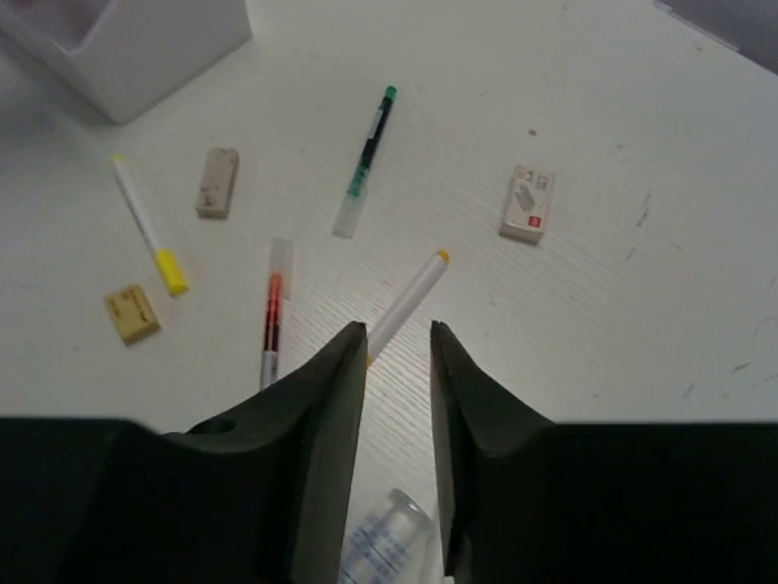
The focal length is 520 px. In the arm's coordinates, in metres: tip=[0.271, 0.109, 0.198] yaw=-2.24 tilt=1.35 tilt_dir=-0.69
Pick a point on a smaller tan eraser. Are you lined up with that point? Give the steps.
Smaller tan eraser: pixel (135, 321)
Spot straight below the gripper: (385, 438)
Offset right in the image: about -0.160 m
Offset up in the image: about 0.066 m
Image right, in the arm's axes = (cos(yaw), sin(yaw)) = (cos(-2.24), sin(-2.24)) = (-0.620, -0.784)
Image up, in the arm's axes = (-sin(yaw), cos(yaw)) = (0.784, -0.620)
Move = offset right * image right + offset up * image up = -0.160 * (-0.620, -0.784) + 0.066 * (0.784, -0.620) = (0.151, 0.085) m
Target = tip + move = (0.271, 0.109) + (0.151, 0.085) = (0.422, 0.194) m
Distance to move = sqrt(0.151^2 + 0.085^2) = 0.173 m
Lined up (within 0.02 m)? 0.173 >= 0.02, so no
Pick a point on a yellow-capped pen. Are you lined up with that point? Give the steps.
Yellow-capped pen: pixel (147, 218)
Spot straight below the gripper: (385, 438)
Offset right in the image: about -0.173 m
Offset up in the image: about 0.144 m
Image right, in the arm's axes = (cos(yaw), sin(yaw)) = (cos(-2.24), sin(-2.24)) = (-0.620, -0.784)
Image up, in the arm's axes = (-sin(yaw), cos(yaw)) = (0.784, -0.620)
Move = offset right * image right + offset up * image up = -0.173 * (-0.620, -0.784) + 0.144 * (0.784, -0.620) = (0.220, 0.046) m
Target = tip + move = (0.271, 0.109) + (0.220, 0.046) = (0.491, 0.155) m
Distance to move = sqrt(0.220^2 + 0.046^2) = 0.225 m
Lined up (within 0.02 m)? 0.225 >= 0.02, so no
